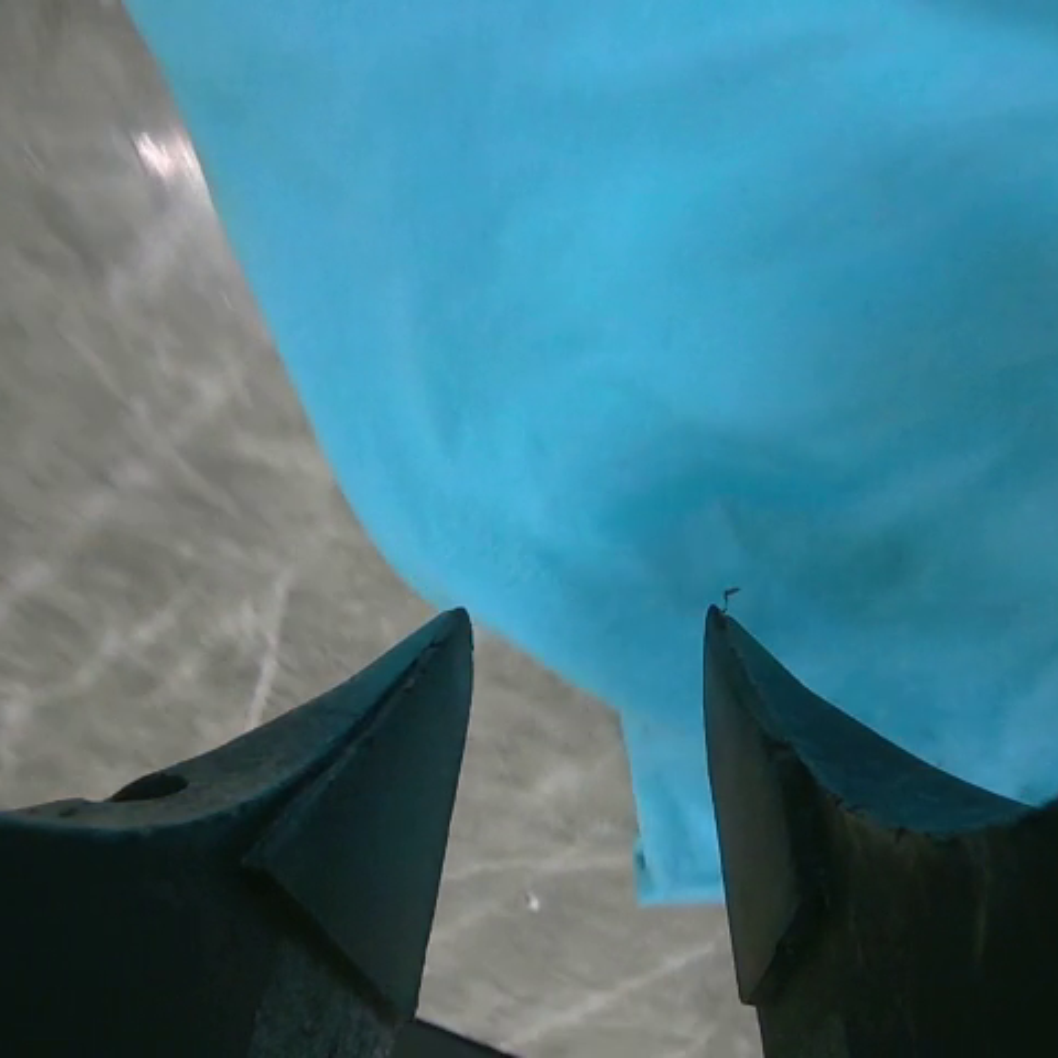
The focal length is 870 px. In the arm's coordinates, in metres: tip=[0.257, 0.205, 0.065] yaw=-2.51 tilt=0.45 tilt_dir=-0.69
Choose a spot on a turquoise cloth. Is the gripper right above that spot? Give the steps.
Turquoise cloth: pixel (878, 318)
Spot straight below the gripper: (617, 520)
Error right in the image ≈ 0.050 m
Error up in the image ≈ 0.045 m
Image right, in the arm's axes = (cos(yaw), sin(yaw)) = (cos(-2.51), sin(-2.51)) = (-0.807, -0.590)
Image up, in the arm's axes = (-sin(yaw), cos(yaw)) = (0.590, -0.807)
Move = error right × image right + error up × image up = 0.050 × (-0.807, -0.590) + 0.045 × (0.590, -0.807) = (-0.014, -0.066) m
Target = tip + move = (0.257, 0.205) + (-0.014, -0.066) = (0.243, 0.139) m
Distance to move = √((-0.014)² + (-0.066)²) = 0.067 m
Lined up (within 0.02 m)? 0.067 ≥ 0.02, so no
